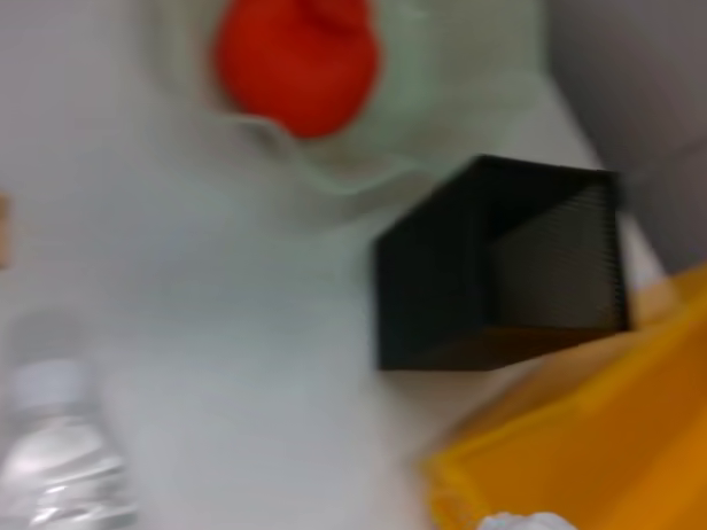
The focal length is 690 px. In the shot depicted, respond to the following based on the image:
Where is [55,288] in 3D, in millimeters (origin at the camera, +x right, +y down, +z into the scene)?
(-132, 10, 314)

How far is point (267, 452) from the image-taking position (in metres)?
0.33

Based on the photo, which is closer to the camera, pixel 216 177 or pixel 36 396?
pixel 36 396

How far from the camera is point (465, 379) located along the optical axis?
1.222 ft

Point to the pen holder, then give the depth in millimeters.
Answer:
(495, 267), 389 millimeters

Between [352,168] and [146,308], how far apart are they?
12.8cm

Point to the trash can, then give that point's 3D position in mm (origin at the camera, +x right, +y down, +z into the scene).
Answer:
(632, 449), at (160, 106, 399)

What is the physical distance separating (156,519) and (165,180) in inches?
6.18

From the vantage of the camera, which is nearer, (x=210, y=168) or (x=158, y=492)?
(x=158, y=492)

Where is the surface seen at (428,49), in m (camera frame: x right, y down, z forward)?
(0.046, -0.130, 0.422)

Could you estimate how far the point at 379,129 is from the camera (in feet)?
1.31

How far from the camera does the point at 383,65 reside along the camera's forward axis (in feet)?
1.35

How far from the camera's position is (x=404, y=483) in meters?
0.34

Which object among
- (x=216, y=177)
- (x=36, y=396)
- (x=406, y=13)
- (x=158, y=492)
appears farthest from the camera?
(x=406, y=13)

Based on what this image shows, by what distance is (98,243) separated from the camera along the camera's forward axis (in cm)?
32.6

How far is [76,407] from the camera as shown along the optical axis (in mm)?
271

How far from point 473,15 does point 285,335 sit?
220 mm

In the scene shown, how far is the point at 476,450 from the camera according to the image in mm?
313

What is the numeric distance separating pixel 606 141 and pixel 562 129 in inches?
2.65
